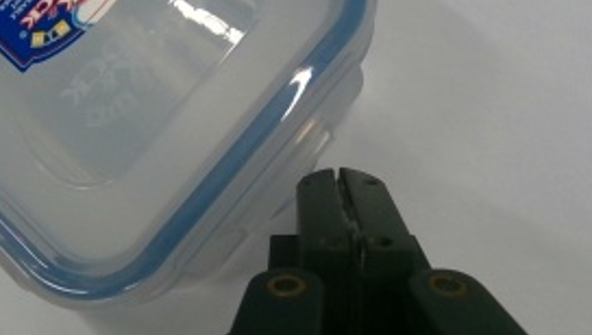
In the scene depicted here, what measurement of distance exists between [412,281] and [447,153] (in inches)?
2.77

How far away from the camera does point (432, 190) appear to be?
5.19 inches

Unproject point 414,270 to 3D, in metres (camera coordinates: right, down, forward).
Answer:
(0.019, 0.017, 0.077)

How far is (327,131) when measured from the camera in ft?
0.454

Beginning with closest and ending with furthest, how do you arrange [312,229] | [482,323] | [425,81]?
[482,323], [312,229], [425,81]

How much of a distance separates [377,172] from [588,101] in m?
0.063

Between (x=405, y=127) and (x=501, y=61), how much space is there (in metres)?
0.034

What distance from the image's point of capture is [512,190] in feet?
0.423

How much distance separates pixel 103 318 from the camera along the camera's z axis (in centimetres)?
13.4

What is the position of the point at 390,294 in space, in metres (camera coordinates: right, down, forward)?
(0.015, 0.021, 0.077)

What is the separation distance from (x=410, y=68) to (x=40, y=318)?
13.1 cm

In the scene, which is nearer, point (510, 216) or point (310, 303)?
point (310, 303)

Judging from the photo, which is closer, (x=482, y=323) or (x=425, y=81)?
(x=482, y=323)

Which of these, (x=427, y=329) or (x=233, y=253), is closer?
(x=427, y=329)

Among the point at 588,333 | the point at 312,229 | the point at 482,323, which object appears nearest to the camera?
the point at 482,323

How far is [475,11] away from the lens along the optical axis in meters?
0.144

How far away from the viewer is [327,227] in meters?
0.084

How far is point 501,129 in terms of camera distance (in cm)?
13.4

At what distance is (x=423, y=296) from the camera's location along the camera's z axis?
68 mm

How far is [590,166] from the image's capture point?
12.8cm

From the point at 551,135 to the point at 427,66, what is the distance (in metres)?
0.040

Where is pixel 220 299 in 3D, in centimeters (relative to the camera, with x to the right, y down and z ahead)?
(-2.1, 3.7, 13.0)
